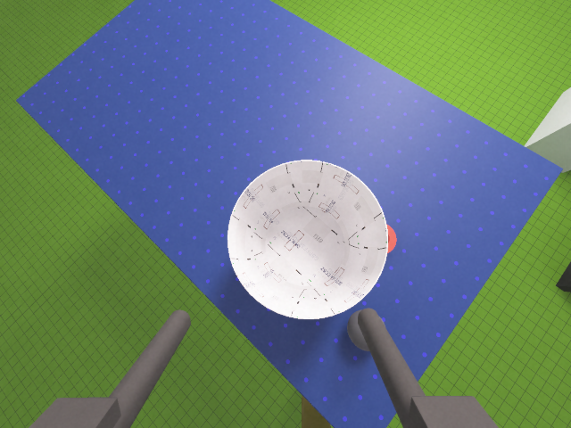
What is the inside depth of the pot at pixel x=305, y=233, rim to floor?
~13.2 centimetres

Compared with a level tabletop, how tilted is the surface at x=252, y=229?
~77 deg

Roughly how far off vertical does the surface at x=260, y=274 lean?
~12 deg

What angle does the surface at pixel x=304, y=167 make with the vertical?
~1 deg

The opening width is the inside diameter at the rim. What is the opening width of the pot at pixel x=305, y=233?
~18.3 centimetres

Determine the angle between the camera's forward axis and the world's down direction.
~14 deg

